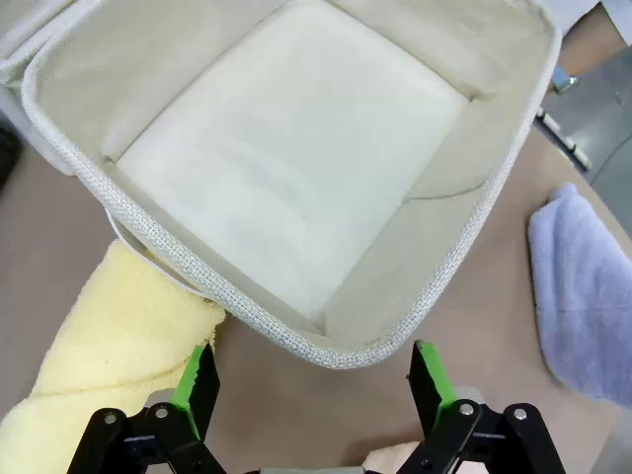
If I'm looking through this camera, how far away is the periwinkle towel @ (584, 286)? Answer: 9.0 in
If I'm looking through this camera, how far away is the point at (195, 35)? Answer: 8.9 in
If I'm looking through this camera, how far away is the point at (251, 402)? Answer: 9.1 in
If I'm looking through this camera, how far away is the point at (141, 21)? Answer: 6.6 in
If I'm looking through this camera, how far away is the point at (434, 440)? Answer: 3.1 in
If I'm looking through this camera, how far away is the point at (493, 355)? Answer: 10.5 in
